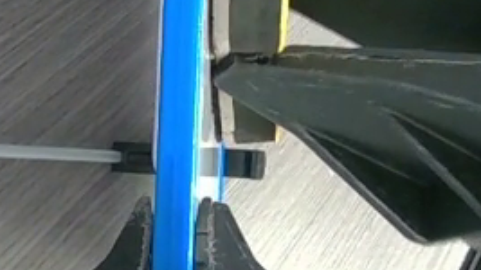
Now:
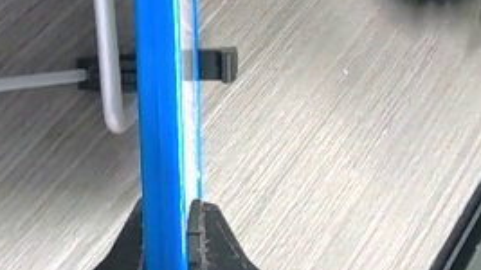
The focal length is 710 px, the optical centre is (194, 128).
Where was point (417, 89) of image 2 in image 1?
hidden
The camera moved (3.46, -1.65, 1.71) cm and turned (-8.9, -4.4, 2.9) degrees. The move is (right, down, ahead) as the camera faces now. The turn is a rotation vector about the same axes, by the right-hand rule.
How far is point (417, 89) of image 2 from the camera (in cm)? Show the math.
In image 1: hidden, so can't triangulate
Depth by eye ≈ 46.3 cm
